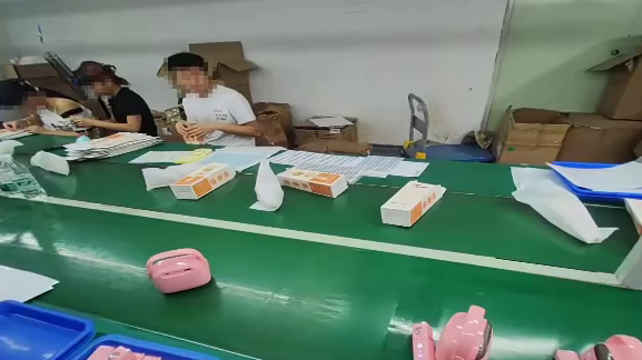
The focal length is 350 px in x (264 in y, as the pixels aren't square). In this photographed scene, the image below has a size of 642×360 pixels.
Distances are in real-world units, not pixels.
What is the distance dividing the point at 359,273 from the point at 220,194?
727 millimetres

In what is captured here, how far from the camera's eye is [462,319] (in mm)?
517

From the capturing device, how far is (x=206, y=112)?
2.103 metres

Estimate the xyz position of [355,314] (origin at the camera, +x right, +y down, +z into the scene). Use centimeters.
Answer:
(6.7, 34.9, 64.5)

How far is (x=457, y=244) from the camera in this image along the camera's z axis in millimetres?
887

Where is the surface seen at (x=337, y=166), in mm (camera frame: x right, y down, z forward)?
(73, -68, 1435)

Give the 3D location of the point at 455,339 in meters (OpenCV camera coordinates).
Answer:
(0.201, 0.316, 0.480)

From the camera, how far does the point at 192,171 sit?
129.7 centimetres

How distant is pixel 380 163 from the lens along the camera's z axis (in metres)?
1.474

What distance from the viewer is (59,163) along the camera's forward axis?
1.621m

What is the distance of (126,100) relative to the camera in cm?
231.7

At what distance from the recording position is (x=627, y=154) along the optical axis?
254.5 cm

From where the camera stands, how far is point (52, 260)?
941mm

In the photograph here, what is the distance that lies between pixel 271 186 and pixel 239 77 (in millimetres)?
2580
